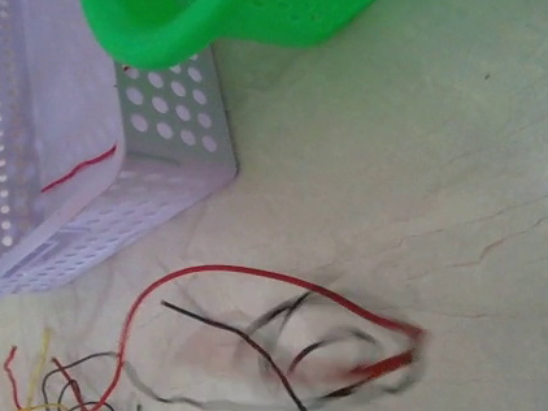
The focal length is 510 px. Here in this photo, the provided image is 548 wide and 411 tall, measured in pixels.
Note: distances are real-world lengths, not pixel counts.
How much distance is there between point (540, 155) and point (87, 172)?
32.5 cm

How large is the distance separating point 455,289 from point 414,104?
0.264ft

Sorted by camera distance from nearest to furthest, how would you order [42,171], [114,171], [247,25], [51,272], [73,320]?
[247,25] < [114,171] < [51,272] < [73,320] < [42,171]

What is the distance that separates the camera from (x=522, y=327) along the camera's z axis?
0.186 metres

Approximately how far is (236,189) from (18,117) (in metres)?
0.286

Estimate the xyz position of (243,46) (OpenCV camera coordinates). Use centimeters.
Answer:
(-1.8, -9.1, 30.0)

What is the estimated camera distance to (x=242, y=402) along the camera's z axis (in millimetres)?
272

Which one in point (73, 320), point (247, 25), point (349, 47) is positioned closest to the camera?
point (247, 25)

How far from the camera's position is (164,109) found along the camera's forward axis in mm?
248

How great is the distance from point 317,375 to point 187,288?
0.351ft

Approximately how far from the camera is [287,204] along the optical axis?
26.6 cm

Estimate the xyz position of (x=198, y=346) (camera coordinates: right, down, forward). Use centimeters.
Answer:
(-4.6, 8.5, 30.0)

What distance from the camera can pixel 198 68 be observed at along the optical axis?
11.36 inches

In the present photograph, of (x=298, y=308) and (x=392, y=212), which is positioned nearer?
(x=392, y=212)

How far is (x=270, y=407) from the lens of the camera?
25.8 centimetres

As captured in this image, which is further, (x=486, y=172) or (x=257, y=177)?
(x=257, y=177)

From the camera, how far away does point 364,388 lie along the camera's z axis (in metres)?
0.225

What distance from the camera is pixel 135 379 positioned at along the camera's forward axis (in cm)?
34.0

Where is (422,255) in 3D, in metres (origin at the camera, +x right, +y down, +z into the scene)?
(0.062, 0.021, 0.214)

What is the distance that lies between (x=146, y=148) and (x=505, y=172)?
0.149m

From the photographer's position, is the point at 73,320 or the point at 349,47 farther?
the point at 73,320

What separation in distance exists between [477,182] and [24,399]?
44.2 cm

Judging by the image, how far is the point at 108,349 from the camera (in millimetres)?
366
